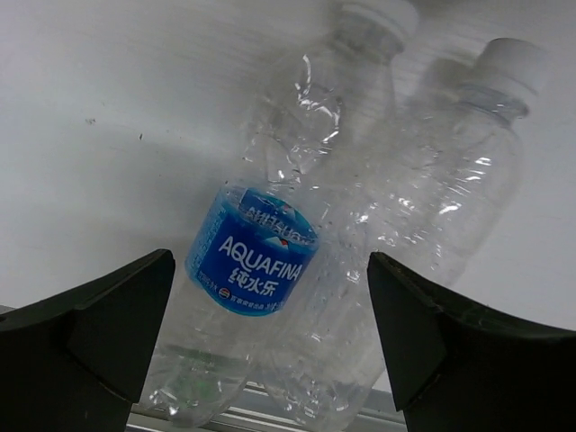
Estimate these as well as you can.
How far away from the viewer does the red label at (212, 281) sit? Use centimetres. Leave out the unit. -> red label not visible
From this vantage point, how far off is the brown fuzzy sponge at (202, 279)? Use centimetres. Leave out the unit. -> not in this picture
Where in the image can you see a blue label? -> (257, 256)
